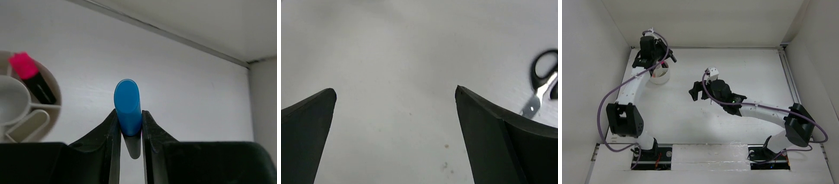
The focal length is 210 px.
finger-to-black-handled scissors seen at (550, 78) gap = 23.1cm
